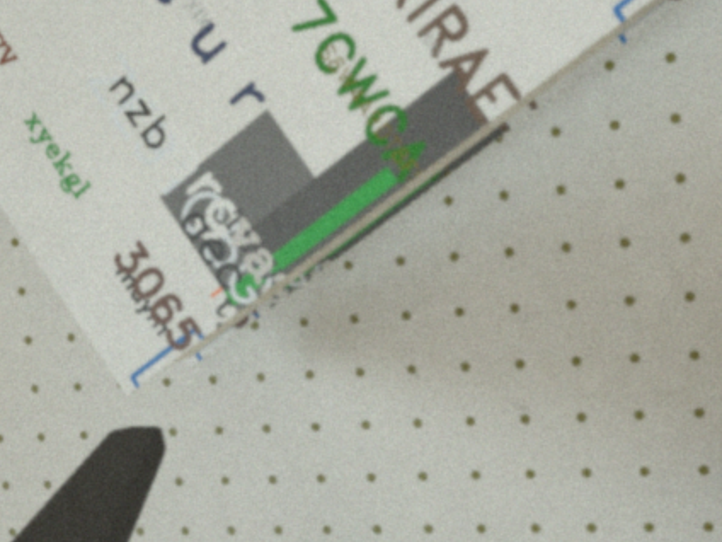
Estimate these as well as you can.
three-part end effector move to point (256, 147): Left by 28 millimetres, then up by 38 millimetres, then forward by 20 millimetres
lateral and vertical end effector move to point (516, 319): Right by 11 millimetres, then up by 8 millimetres
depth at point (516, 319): 132 millimetres
